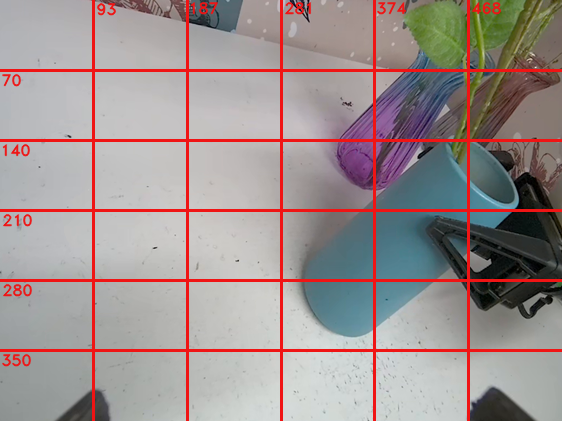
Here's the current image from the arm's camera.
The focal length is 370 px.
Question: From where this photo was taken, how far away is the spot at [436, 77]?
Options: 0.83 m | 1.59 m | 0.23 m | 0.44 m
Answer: 0.44 m

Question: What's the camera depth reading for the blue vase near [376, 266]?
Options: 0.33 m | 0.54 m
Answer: 0.33 m

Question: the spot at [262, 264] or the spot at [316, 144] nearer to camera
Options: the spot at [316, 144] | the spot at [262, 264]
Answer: the spot at [262, 264]

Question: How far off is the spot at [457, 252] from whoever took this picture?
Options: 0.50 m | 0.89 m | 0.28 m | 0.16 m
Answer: 0.28 m

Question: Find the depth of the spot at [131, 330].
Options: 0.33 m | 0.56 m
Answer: 0.33 m

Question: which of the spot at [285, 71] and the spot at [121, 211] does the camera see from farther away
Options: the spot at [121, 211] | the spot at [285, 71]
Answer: the spot at [285, 71]

